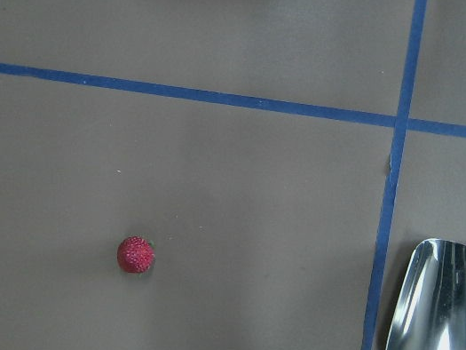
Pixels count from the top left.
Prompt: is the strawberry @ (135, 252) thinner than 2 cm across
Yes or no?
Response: no

